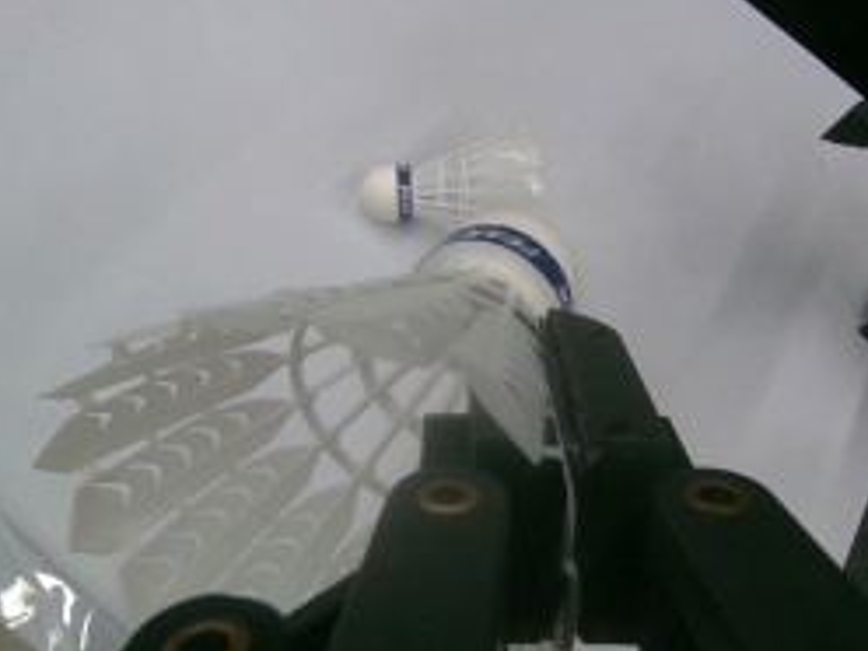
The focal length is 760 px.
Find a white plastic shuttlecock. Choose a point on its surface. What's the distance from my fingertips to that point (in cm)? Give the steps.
Where the fingertips would meet: pixel (528, 379), depth: about 11.4 cm
White plastic shuttlecock: pixel (481, 180), depth: about 32.9 cm
Ahead = object depth - fingertip depth = 32.9 - 11.4 = 21.5 cm
Right of the fingertips: about -0.2 cm
Down from the fingertips: about -7.2 cm
Total distance = sqrt(ahead^2 + right^2 + down^2) = sqrt(21.5^2 + (-0.2)^2 + (-7.2)^2) = 22.7 cm
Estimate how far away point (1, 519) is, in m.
0.259
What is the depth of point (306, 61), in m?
0.373
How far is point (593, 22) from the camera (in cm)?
45.3
